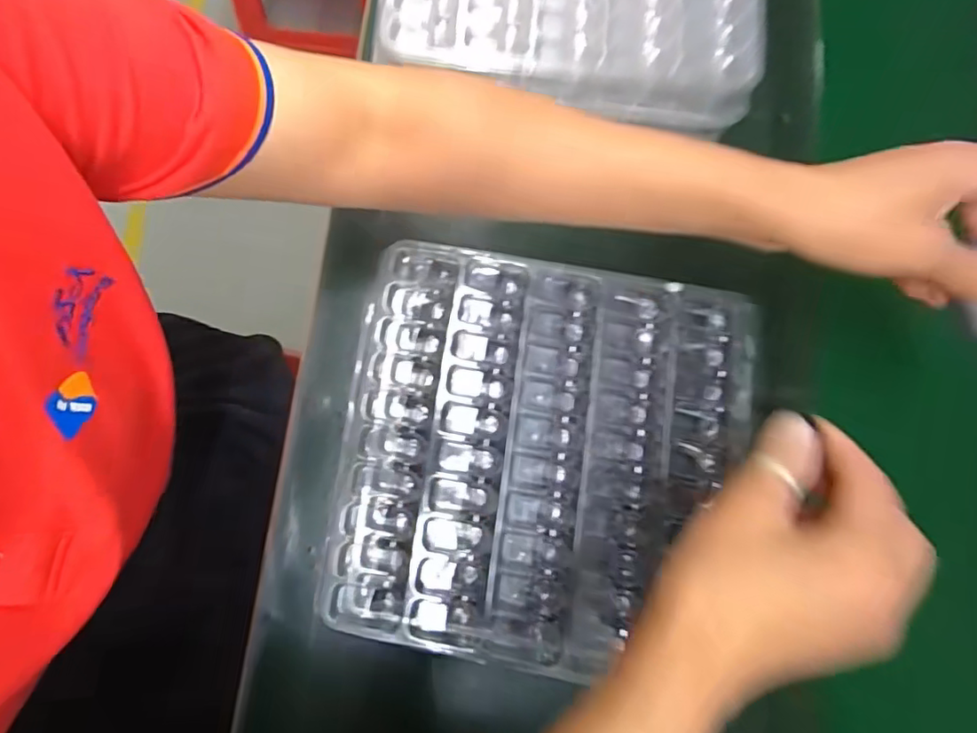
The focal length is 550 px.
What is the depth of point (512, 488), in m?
0.35
